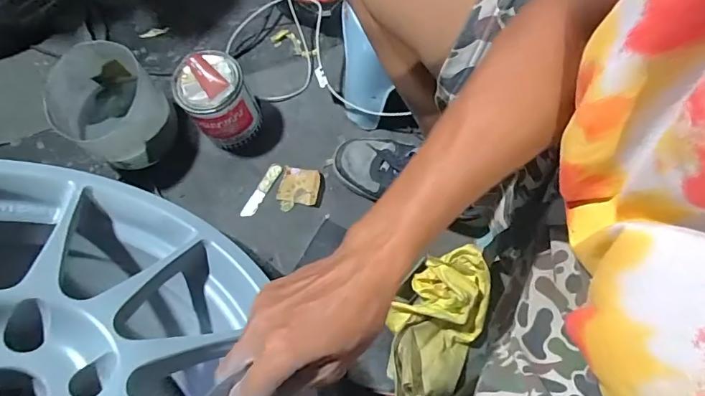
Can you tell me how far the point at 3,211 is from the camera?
17.68 inches

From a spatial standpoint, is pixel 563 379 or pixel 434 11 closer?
pixel 563 379

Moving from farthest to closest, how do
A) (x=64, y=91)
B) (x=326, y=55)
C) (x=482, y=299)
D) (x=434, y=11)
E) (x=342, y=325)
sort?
(x=326, y=55) > (x=64, y=91) > (x=482, y=299) > (x=434, y=11) > (x=342, y=325)

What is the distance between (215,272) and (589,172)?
0.375m

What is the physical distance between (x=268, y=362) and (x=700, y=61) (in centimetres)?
29.4

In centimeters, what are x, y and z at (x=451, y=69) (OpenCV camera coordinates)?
(9.0, -11.6, 40.8)

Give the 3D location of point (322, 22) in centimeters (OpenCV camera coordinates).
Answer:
(-5.3, -31.2, 80.4)

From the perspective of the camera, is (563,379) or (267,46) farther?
(267,46)

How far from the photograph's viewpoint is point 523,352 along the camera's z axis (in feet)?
1.221

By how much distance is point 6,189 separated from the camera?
443 mm

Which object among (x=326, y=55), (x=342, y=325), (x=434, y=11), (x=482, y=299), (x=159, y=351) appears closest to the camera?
(x=342, y=325)

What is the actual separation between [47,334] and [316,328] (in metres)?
0.239

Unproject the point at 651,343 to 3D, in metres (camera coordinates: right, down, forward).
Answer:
(0.141, 0.069, 0.213)

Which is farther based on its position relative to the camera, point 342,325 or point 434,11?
point 434,11

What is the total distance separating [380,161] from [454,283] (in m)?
0.214

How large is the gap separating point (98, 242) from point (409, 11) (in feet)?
1.329

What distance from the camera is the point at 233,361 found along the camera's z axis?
30.9cm

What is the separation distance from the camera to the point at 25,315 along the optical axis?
36.4 cm

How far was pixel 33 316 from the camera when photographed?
0.367m

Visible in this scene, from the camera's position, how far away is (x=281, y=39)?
83.7cm

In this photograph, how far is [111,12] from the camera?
2.871ft

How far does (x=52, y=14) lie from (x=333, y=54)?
53.6cm

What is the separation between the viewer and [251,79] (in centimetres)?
81.3
